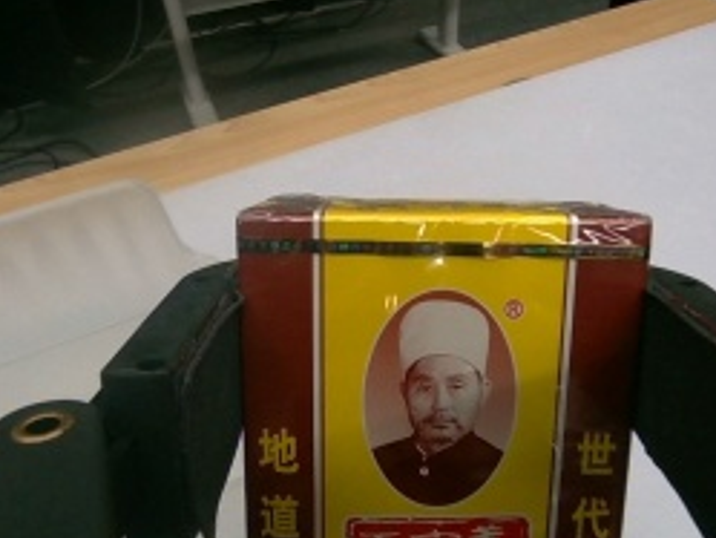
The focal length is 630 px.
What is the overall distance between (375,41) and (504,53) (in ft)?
4.344

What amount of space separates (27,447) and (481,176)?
1.088ft

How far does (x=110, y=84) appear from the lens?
1.642m

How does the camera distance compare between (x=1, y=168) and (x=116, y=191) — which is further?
(x=1, y=168)

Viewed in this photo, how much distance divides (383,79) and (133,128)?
3.943ft

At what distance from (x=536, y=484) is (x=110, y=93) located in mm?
1755

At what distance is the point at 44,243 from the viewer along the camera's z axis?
0.237 meters

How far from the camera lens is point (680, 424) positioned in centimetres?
7.6

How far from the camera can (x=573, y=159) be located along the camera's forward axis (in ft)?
1.227

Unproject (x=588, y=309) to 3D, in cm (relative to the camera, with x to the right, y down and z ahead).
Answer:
(3.1, 0.5, 8.3)

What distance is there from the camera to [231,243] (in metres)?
0.344

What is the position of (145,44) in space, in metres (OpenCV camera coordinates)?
(-0.537, -0.567, 1.588)

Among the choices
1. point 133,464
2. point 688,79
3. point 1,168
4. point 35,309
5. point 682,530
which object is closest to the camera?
point 133,464

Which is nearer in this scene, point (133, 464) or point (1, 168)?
point (133, 464)

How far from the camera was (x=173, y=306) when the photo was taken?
8.1 cm

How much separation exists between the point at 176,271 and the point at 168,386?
20.6 centimetres

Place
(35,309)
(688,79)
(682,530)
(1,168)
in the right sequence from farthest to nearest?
(1,168)
(688,79)
(35,309)
(682,530)

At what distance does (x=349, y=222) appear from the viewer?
0.083 metres

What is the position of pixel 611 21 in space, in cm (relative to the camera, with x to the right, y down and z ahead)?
(21.6, -21.1, 52.5)

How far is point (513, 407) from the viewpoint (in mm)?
85

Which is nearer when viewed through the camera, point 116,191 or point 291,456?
point 291,456

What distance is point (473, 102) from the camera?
1.396 feet

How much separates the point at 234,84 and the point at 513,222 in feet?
5.415
